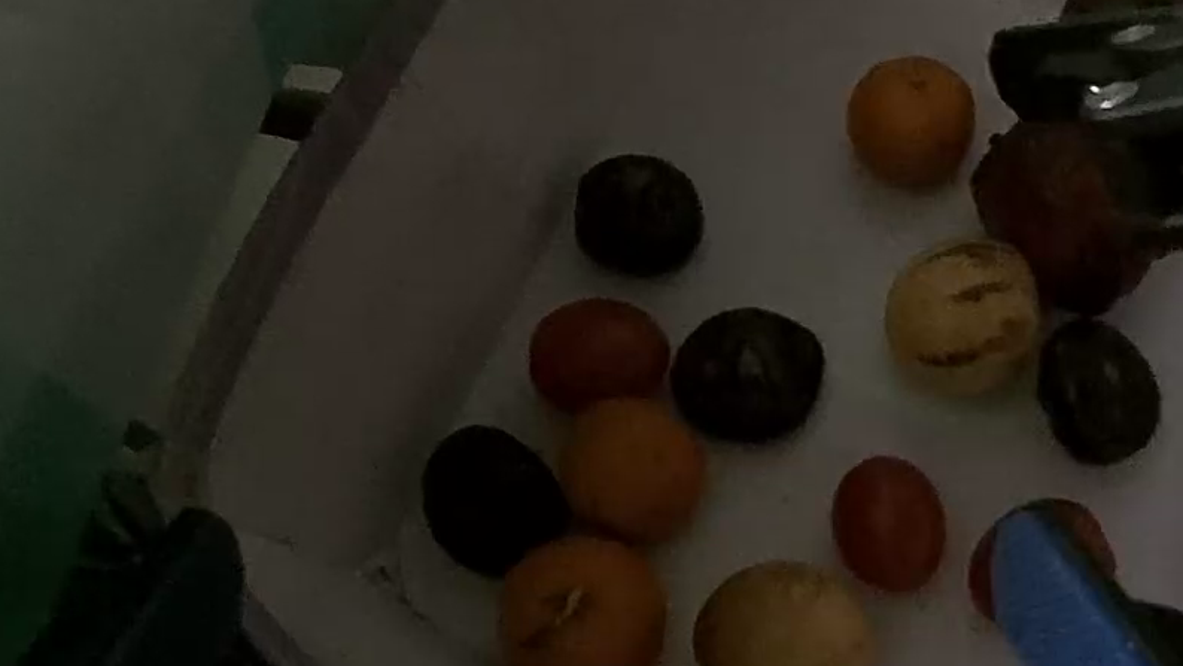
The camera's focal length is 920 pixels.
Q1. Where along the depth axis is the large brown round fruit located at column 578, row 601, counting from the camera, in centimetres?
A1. 22.0

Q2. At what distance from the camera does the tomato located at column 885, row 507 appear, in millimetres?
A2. 234

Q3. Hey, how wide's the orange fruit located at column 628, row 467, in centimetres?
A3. 3.9

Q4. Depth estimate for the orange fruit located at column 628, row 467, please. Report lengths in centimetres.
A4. 24.0

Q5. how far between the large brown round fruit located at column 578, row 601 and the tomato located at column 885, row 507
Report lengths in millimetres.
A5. 85

